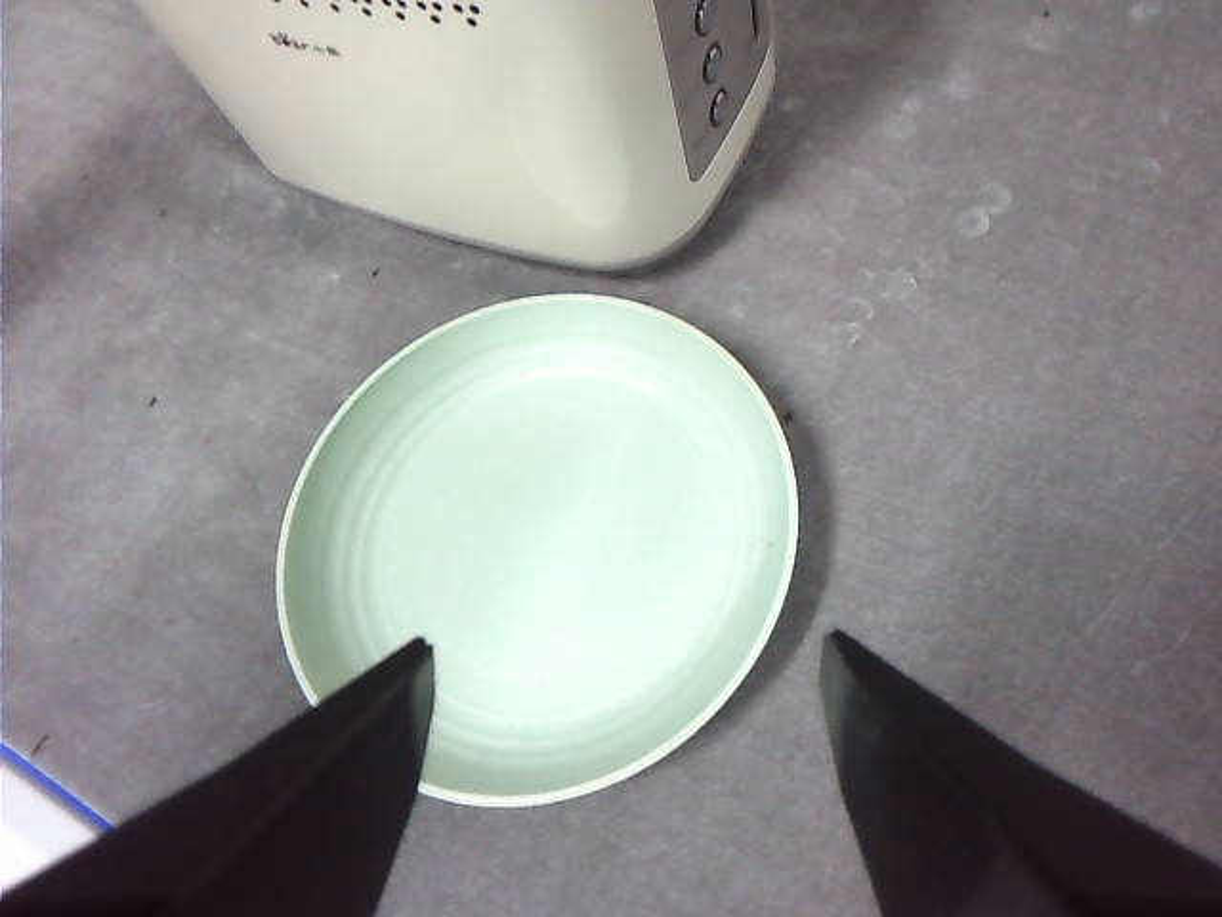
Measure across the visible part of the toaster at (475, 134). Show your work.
True size ≈ 23.6 cm
Edge pixels: (241, 134), (751, 134)
Apparent size = 751 - 241 = 510 px
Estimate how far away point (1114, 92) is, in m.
0.381
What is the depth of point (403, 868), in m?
0.301
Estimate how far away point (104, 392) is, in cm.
42.2
